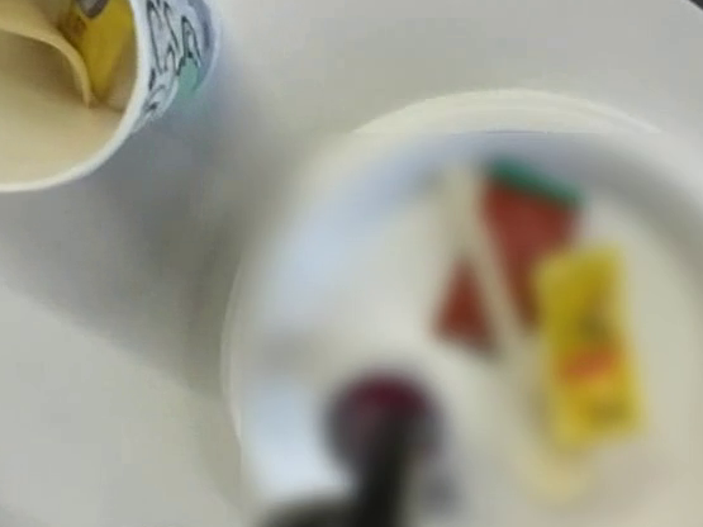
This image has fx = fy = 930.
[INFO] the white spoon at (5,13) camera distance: 285 mm.
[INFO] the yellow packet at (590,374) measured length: 80 mm.
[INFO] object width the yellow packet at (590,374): 36 mm.
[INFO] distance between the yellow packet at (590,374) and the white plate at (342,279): 107 mm.
